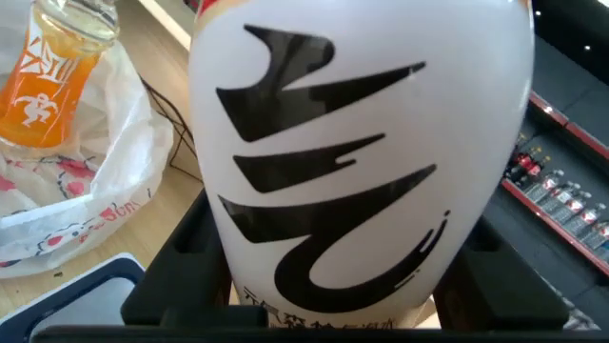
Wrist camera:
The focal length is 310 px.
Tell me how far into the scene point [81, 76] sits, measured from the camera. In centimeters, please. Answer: Its depth is about 30.2 cm.
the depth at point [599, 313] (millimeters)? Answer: Estimated at 1542 mm.
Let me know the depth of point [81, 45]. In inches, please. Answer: I'd estimate 10.8 in.
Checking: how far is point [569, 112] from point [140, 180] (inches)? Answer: 108.4 in or so.
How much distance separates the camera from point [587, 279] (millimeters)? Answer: 1562 mm from the camera.
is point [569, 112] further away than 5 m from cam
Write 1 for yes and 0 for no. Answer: 0
